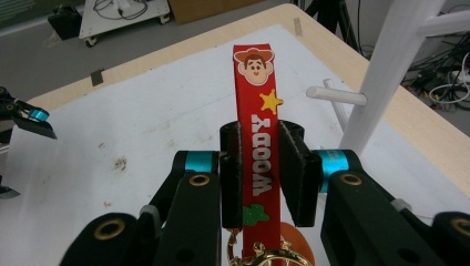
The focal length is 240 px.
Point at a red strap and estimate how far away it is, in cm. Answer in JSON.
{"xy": [258, 102], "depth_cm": 10.7}
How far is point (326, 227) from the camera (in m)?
0.074
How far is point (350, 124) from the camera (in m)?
0.184
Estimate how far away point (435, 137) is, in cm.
29.5
